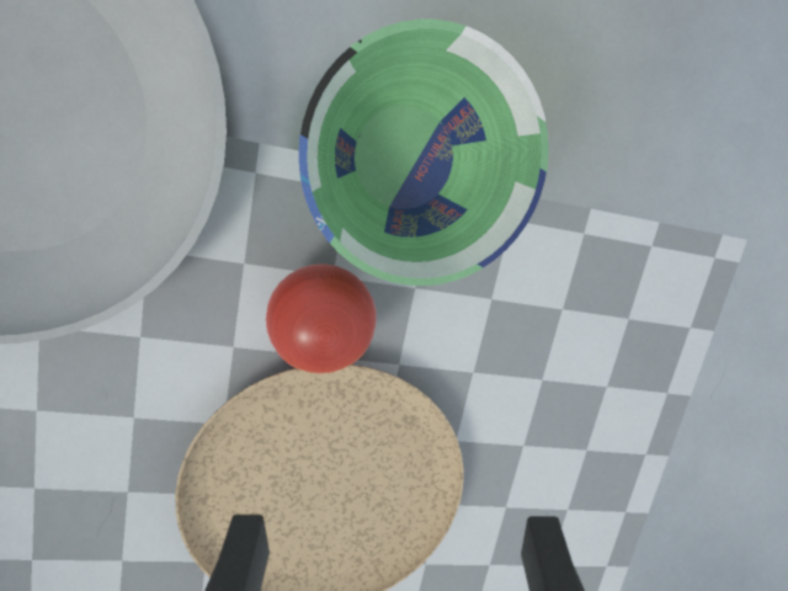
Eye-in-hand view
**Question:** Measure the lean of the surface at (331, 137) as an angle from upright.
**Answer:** Approx. 29°

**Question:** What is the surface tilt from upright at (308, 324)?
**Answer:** Approx. 69°

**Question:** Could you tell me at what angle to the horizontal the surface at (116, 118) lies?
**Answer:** Approx. 0°

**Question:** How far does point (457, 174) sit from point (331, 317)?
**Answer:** Approx. 10.6 centimetres

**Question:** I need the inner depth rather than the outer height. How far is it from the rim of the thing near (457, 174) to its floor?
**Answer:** Approx. 5.0 centimetres

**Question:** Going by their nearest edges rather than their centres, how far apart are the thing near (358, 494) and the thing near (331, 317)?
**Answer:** Approx. 0.7 centimetres

